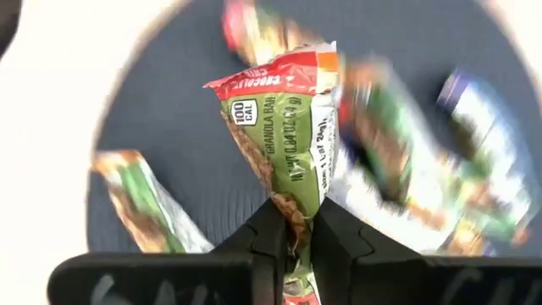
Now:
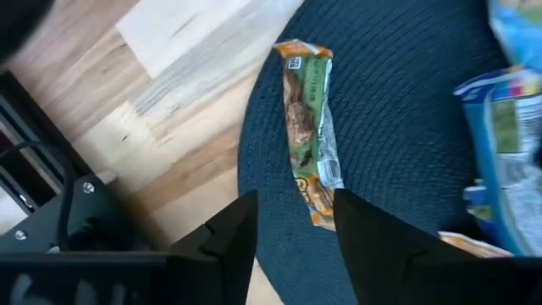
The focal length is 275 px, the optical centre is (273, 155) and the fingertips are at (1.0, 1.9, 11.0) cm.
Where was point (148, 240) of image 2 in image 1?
out of view
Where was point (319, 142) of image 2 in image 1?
[180, 239]
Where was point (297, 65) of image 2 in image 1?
[119, 180]
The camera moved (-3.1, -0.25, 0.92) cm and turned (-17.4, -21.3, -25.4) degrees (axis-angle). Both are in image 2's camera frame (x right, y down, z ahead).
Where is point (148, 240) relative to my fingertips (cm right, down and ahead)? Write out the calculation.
Same point in image 1: out of view, so can't triangulate
Depth by eye ≈ 27.1 cm
Right of the camera = (x − centre x) × depth ÷ focal length = (148 − 273) × 27.1 ÷ 275 = -12.3 cm
Down from the camera = (y − centre y) × depth ÷ focal length = (240 − 155) × 27.1 ÷ 275 = 8.4 cm
Offset = (right, down, depth) − fingertips = (-12.3, 8.4, 27.1) − (1.0, 1.9, 11.0) = (-13.3, 6.5, 16.1) cm
Would the fingertips close on that exact spot? no
